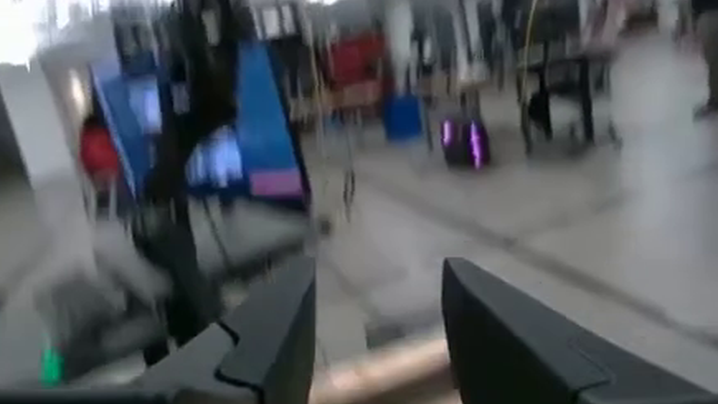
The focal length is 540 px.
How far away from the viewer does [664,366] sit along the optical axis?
7.201 feet

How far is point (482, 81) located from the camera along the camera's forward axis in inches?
234.57

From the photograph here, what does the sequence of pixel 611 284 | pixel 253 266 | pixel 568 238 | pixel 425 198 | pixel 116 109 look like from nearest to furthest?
pixel 253 266, pixel 116 109, pixel 611 284, pixel 568 238, pixel 425 198

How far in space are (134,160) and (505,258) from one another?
99.09 inches

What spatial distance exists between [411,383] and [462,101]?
539.7cm

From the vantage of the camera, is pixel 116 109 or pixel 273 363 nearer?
pixel 273 363

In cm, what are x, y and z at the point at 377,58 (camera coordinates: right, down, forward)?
(19.8, -165.1, 613.4)

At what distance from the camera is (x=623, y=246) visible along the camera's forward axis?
327.1 cm

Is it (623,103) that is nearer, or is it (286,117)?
(286,117)

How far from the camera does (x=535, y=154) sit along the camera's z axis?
18.055 ft

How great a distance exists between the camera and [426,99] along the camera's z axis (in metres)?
6.27

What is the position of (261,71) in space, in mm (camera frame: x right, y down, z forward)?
(-207, -275, 1113)

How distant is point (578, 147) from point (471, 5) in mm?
1900

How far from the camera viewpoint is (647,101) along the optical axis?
19.517 feet

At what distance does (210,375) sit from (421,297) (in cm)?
310.6

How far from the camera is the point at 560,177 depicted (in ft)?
15.52

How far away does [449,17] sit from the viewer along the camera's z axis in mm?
5893

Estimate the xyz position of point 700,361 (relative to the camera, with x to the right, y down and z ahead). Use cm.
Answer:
(133.4, 62.6, 218.1)

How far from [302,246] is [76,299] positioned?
60.3 cm

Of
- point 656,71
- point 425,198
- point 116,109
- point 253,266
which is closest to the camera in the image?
point 253,266

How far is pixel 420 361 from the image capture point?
0.97 meters

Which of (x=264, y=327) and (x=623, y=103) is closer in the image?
(x=264, y=327)

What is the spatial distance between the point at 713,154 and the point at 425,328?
3.51 meters
